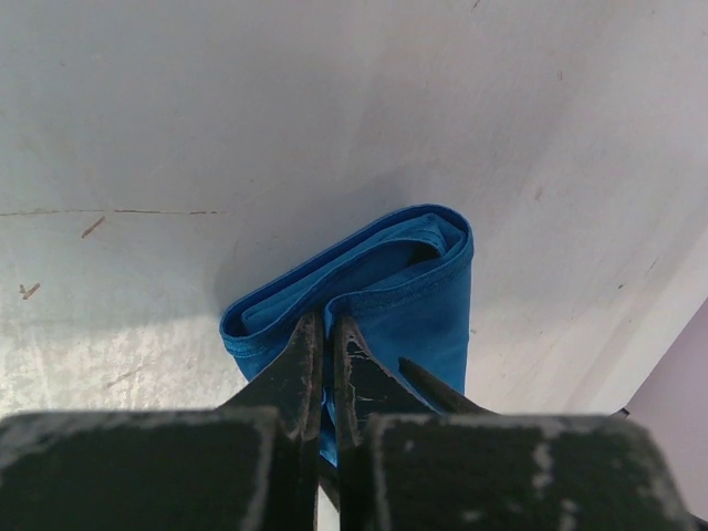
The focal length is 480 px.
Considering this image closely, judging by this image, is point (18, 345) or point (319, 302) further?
point (319, 302)

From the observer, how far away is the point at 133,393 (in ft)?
0.435

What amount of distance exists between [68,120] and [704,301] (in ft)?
2.614

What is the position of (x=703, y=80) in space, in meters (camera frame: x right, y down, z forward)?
(0.183, -0.098, 0.255)

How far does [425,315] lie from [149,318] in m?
0.084

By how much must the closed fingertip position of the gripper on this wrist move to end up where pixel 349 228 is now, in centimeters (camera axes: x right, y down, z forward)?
(0.5, -3.0, 0.1)

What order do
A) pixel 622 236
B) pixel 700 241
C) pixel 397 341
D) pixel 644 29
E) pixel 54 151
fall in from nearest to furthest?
1. pixel 54 151
2. pixel 397 341
3. pixel 644 29
4. pixel 622 236
5. pixel 700 241

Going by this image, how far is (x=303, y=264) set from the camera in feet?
0.475

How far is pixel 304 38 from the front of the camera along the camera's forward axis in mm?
108

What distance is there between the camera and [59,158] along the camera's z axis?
0.090 metres

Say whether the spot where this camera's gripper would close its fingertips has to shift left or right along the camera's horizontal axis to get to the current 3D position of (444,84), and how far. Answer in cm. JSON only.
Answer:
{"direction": "right", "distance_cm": 3.4}

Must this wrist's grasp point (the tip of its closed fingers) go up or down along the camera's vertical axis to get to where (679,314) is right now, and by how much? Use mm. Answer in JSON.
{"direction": "down", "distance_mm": 41}

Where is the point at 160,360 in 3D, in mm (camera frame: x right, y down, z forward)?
(-55, 27, 132)

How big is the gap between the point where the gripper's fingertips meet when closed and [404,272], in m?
0.028

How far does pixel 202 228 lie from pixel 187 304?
23 millimetres

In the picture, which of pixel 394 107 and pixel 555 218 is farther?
pixel 555 218

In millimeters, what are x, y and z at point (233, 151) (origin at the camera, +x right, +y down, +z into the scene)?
(-29, -27, 112)

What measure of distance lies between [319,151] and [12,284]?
7.8cm

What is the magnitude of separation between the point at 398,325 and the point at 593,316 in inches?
10.81

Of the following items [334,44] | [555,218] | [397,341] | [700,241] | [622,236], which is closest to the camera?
[334,44]

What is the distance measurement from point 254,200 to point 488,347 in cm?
19.4

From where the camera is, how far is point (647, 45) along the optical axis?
20.1cm

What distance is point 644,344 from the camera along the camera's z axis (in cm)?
55.1

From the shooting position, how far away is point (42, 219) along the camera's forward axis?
0.308 feet

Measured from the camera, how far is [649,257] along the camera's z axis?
0.373 meters

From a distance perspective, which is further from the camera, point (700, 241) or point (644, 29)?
point (700, 241)

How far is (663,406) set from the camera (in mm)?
719
